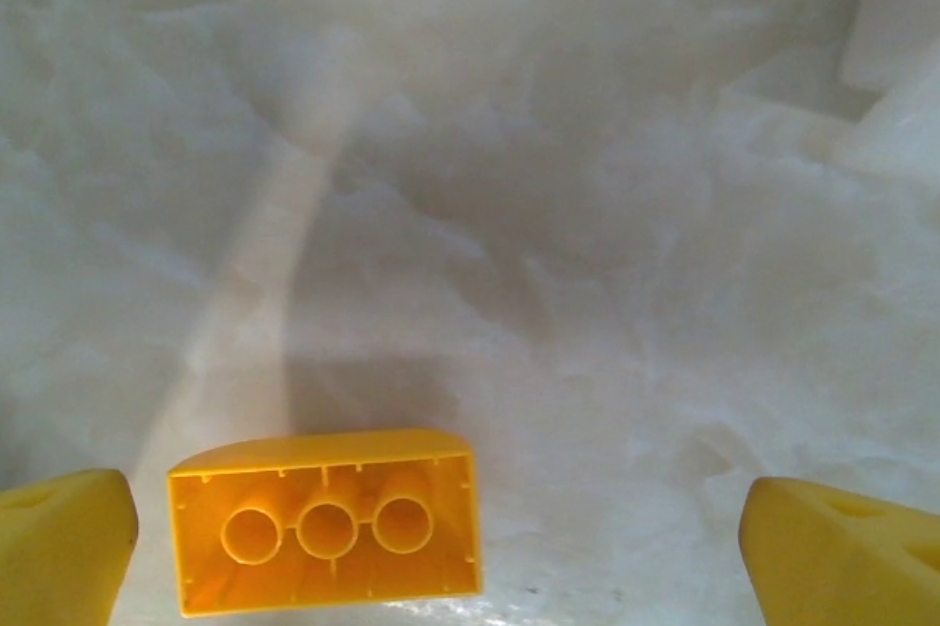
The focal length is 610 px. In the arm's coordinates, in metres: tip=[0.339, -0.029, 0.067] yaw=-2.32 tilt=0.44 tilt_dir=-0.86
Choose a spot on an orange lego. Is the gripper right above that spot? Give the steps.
Orange lego: at (299, 522)
Going straight down, the gripper lands at: (427, 439)
Error right in the picture: about -0.027 m
Error up in the picture: about -0.017 m
Picture right, in the arm's axes = (cos(yaw), sin(yaw)) = (cos(-2.32), sin(-2.32)) = (-0.681, -0.732)
Picture up, in the arm's axes = (-sin(yaw), cos(yaw)) = (0.732, -0.681)
Move = error right * picture right + error up * picture up = -0.027 * (-0.681, -0.732) + (-0.017) * (0.732, -0.681) = (0.006, 0.031) m
Target = tip + move = (0.339, -0.029) + (0.006, 0.031) = (0.345, 0.002) m
Length of the move = sqrt(0.006^2 + 0.031^2) = 0.032 m
Lined up (within 0.02 m)? 0.032 >= 0.02, so no
